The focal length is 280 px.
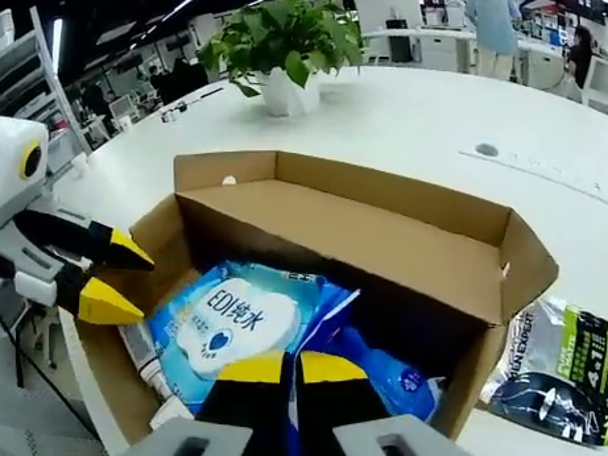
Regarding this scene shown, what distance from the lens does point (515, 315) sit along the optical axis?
9.7cm

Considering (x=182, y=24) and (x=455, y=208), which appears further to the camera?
(x=182, y=24)

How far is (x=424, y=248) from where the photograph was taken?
18.8 centimetres

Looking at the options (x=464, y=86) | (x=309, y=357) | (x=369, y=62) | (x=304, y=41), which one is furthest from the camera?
(x=369, y=62)

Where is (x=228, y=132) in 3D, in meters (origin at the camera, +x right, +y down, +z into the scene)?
(-0.185, -0.238, 0.645)

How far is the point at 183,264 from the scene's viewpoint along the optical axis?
29.0 centimetres

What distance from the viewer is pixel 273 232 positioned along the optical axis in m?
0.182

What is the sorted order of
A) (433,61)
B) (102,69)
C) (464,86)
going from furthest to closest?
(102,69)
(433,61)
(464,86)

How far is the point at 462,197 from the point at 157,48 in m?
6.991

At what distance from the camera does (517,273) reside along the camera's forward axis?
0.420ft

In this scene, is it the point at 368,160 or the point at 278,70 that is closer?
the point at 368,160

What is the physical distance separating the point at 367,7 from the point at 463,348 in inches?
234.58

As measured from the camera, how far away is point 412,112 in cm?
51.3

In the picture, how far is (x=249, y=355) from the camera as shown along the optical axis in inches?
5.29

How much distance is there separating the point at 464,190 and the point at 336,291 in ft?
0.844

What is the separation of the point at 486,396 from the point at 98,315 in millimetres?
270

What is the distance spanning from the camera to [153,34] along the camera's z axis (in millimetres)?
4504

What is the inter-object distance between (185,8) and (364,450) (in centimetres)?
719.1

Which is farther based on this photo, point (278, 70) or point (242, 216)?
point (278, 70)

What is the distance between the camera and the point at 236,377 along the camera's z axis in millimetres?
82

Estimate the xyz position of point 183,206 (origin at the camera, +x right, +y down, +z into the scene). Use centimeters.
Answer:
(-12.1, -2.2, 26.2)

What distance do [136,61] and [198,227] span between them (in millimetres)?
6864

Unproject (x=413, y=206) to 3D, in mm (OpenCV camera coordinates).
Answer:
(111, -22, 265)
